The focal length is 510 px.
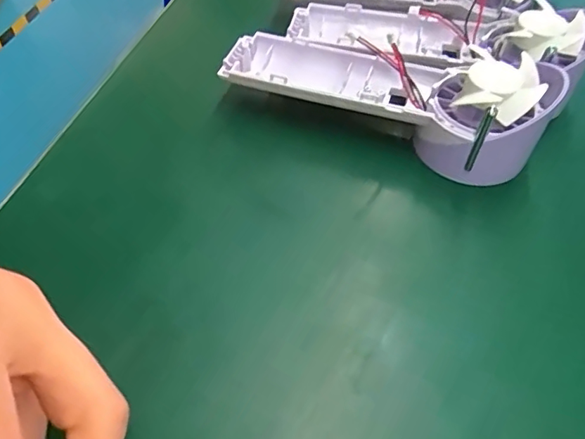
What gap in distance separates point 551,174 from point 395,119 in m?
0.093

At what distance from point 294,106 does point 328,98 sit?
0.027m

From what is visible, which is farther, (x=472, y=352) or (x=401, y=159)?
(x=472, y=352)

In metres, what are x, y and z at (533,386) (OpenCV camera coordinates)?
(0.183, 0.127, 0.389)

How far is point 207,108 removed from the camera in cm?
69.0

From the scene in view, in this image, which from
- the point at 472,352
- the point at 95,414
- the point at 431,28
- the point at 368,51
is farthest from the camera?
the point at 472,352

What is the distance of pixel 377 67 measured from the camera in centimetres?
28.7

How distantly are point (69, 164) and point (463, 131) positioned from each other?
77.2 cm

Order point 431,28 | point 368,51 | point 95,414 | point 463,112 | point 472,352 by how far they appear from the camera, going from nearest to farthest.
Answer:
1. point 95,414
2. point 463,112
3. point 368,51
4. point 431,28
5. point 472,352

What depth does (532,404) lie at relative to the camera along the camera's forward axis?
39.9cm

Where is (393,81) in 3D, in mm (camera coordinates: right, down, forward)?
(56, -77, 283)

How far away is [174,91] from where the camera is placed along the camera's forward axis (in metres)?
0.718

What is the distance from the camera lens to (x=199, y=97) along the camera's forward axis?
0.689 m

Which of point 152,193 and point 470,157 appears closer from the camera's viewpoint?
point 470,157

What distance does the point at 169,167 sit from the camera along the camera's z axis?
0.783 m

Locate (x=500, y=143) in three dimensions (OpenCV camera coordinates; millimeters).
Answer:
(104, -38, 254)

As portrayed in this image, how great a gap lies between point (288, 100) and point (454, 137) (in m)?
0.095

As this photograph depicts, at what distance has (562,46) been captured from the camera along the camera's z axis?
0.293 m

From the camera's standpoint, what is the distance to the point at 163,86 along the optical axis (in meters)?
0.727

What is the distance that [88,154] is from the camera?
0.849m

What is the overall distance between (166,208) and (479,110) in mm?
636

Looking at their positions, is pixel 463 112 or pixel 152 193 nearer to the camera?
pixel 463 112

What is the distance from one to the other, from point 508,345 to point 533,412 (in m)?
0.072
